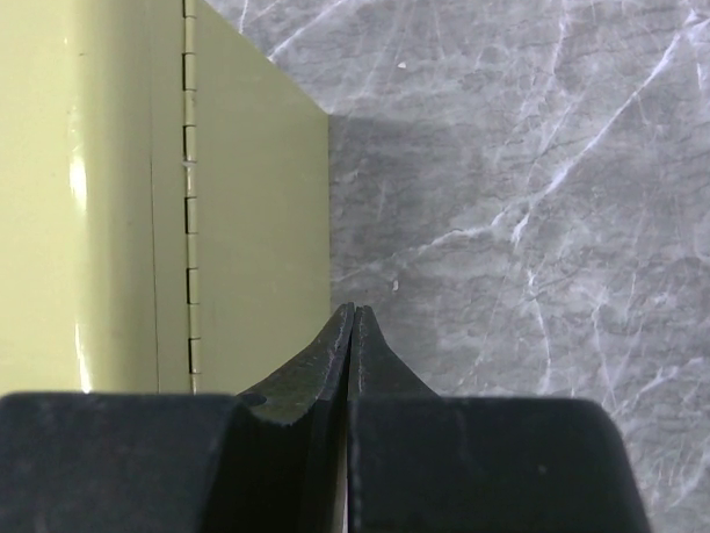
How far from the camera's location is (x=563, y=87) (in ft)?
0.948

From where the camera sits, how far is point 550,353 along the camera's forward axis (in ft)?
0.985

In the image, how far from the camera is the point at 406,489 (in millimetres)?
30

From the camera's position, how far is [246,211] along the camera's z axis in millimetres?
202

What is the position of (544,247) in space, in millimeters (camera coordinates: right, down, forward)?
(126, -12, 297)

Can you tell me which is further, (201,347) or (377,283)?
(377,283)

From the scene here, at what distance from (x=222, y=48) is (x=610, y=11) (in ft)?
0.814

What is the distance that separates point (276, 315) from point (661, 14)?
0.297 meters

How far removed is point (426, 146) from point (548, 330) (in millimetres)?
148

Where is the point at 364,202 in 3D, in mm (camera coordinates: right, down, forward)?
(7, -45, 323)

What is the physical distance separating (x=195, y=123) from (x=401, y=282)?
7.55 inches

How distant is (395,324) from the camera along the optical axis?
1.060ft

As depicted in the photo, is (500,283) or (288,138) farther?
(500,283)

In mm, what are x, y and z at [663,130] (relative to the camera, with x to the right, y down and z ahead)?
(194, -86, 277)

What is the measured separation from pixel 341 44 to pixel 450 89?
85 mm

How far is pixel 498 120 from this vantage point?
0.981 ft

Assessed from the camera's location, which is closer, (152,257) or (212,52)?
(152,257)

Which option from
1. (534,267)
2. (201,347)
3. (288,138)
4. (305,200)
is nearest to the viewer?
(201,347)

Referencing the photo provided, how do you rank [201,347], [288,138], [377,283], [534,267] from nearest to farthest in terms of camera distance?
[201,347]
[288,138]
[534,267]
[377,283]

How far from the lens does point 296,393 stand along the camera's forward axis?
0.080 m

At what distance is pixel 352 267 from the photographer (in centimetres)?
32.8

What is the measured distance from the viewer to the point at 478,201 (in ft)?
1.001

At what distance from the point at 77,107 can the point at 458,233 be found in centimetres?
23.6
